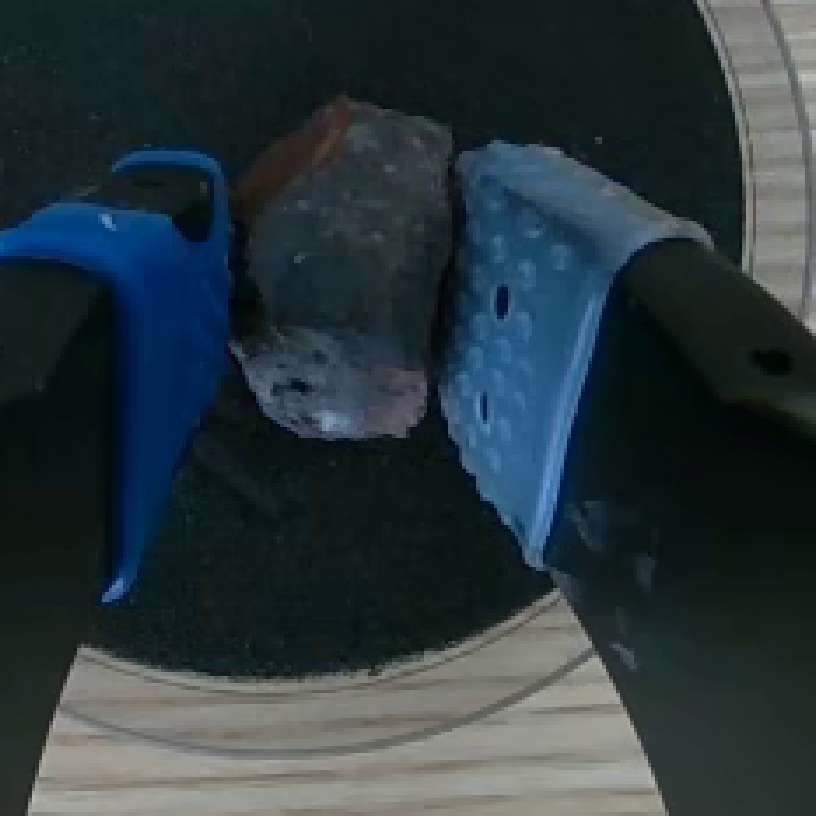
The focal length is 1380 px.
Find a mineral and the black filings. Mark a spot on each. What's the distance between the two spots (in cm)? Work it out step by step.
Mineral: pixel (348, 257), depth: about 13.7 cm
Black filings: pixel (131, 12), depth: about 12.7 cm
Offset in the image plane: about 3.1 cm
Depth offset = 13.7 - 12.7 = 1.0 cm
Total distance = sqrt(offset in the image plane^2 + depth offset^2) = sqrt(3.1^2 + 1.0^2) = 3.3 cm
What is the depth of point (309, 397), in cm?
13.8
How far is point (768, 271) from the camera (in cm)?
13.0
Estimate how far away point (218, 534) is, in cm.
12.8
